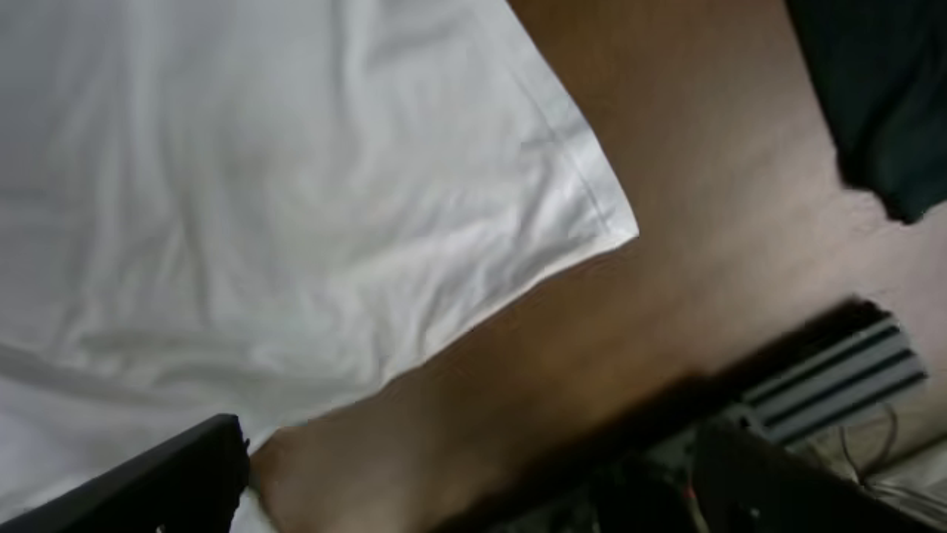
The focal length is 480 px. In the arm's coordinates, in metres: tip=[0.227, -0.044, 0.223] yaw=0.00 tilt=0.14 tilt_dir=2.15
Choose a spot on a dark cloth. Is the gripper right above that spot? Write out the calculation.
Dark cloth: pixel (873, 42)
Going straight down, the gripper lands at: (499, 213)
Offset right in the image ≈ 0.203 m
Offset up in the image ≈ 0.099 m
Image right, in the arm's axes = (cos(yaw), sin(yaw)) = (cos(0.00), sin(0.00)) = (1.000, 0.000)
Image up, in the arm's axes = (-sin(yaw), cos(yaw)) = (0.000, 1.000)
Move = offset right × image right + offset up × image up = 0.203 × (1.000, 0.000) + 0.099 × (0.000, 1.000) = (0.203, 0.099) m
New position = tip + move = (0.227, -0.044) + (0.203, 0.099) = (0.430, 0.055) m
Distance to move = √(0.203² + 0.099²) = 0.226 m
Lined up (within 0.02 m)? 0.226 ≥ 0.02, so no
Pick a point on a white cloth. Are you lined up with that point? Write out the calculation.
White cloth: pixel (307, 175)
Going straight down, the gripper lands at: (499, 213)
Offset right in the image ≈ -0.126 m
Offset up in the image ≈ 0.023 m
Image right, in the arm's axes = (cos(yaw), sin(yaw)) = (cos(0.00), sin(0.00)) = (1.000, 0.000)
Image up, in the arm's axes = (-sin(yaw), cos(yaw)) = (0.000, 1.000)
Move = offset right × image right + offset up × image up = -0.126 × (1.000, 0.000) + 0.023 × (0.000, 1.000) = (-0.126, 0.023) m
New position = tip + move = (0.227, -0.044) + (-0.126, 0.023) = (0.101, -0.021) m
Distance to move = √((-0.126)² + 0.023²) = 0.128 m
Lined up (within 0.02 m)? 0.128 ≥ 0.02, so no
